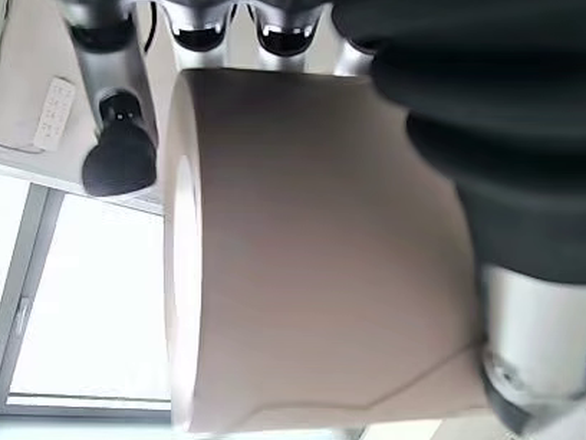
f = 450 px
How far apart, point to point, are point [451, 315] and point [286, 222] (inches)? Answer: 1.7
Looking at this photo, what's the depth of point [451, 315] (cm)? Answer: 9.9
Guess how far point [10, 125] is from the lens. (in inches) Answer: 50.6
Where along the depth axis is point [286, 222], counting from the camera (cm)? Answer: 8.6
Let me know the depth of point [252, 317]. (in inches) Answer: 3.5
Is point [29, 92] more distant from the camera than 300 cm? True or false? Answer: False
